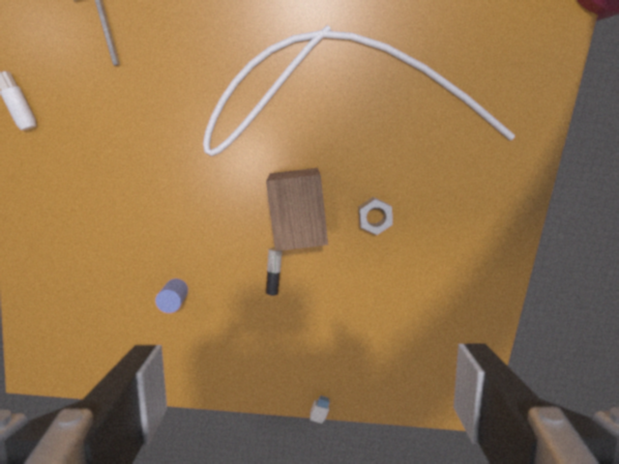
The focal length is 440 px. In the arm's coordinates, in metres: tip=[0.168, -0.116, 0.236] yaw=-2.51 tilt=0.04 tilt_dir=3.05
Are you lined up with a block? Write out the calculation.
Block: pixel (297, 209)
Where the gripper would land: (300, 204)
Gap right in the picture ≈ -0.004 m
Gap up in the picture ≈ -0.005 m
Picture right, in the arm's axes = (cos(yaw), sin(yaw)) = (cos(-2.51), sin(-2.51)) = (-0.807, -0.590)
Picture up, in the arm's axes = (-sin(yaw), cos(yaw)) = (0.590, -0.807)
Move = gap right · picture right + gap up · picture up = -0.004 · (-0.807, -0.590) + (-0.005) · (0.590, -0.807) = (0.000, 0.006) m
Target = tip + move = (0.168, -0.116) + (0.000, 0.006) = (0.168, -0.110) m
Length of the move = √(0.000² + 0.006²) = 0.006 m
Lined up (within 0.02 m)? 0.006 < 0.02, so yes
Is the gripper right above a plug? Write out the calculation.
Plug: pixel (319, 409)
Where the gripper would land: (300, 204)
Gap right in the picture ≈ 0.020 m
Gap up in the picture ≈ -0.251 m
Picture right, in the arm's axes = (cos(yaw), sin(yaw)) = (cos(-2.51), sin(-2.51)) = (-0.807, -0.590)
Picture up, in the arm's axes = (-sin(yaw), cos(yaw)) = (0.590, -0.807)
Move = gap right · picture right + gap up · picture up = 0.020 · (-0.807, -0.590) + (-0.251) · (0.590, -0.807) = (-0.164, 0.191) m
Target = tip + move = (0.168, -0.116) + (-0.164, 0.191) = (0.004, 0.075) m
Length of the move = √((-0.164)² + 0.191²) = 0.252 m
Lined up (within 0.02 m)? 0.252 ≥ 0.02, so no
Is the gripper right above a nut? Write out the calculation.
Nut: pixel (379, 224)
Where the gripper would land: (300, 204)
Gap right in the picture ≈ 0.082 m
Gap up in the picture ≈ -0.032 m
Picture right, in the arm's axes = (cos(yaw), sin(yaw)) = (cos(-2.51), sin(-2.51)) = (-0.807, -0.590)
Picture up, in the arm's axes = (-sin(yaw), cos(yaw)) = (0.590, -0.807)
Move = gap right · picture right + gap up · picture up = 0.082 · (-0.807, -0.590) + (-0.032) · (0.590, -0.807) = (-0.085, -0.023) m
Target = tip + move = (0.168, -0.116) + (-0.085, -0.023) = (0.083, -0.139) m
Length of the move = √((-0.085)² + (-0.023)²) = 0.088 m
Lined up (within 0.02 m)? 0.088 ≥ 0.02, so no
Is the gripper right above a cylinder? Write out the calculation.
Cylinder: pixel (171, 295)
Where the gripper would land: (300, 204)
Gap right in the picture ≈ -0.132 m
Gap up in the picture ≈ -0.098 m
Picture right, in the arm's axes = (cos(yaw), sin(yaw)) = (cos(-2.51), sin(-2.51)) = (-0.807, -0.590)
Picture up, in the arm's axes = (-sin(yaw), cos(yaw)) = (0.590, -0.807)
Move = gap right · picture right + gap up · picture up = -0.132 · (-0.807, -0.590) + (-0.098) · (0.590, -0.807) = (0.049, 0.157) m
Target = tip + move = (0.168, -0.116) + (0.049, 0.157) = (0.217, 0.041) m
Length of the move = √(0.049² + 0.157²) = 0.164 m
Lined up (within 0.02 m)? 0.164 ≥ 0.02, so no
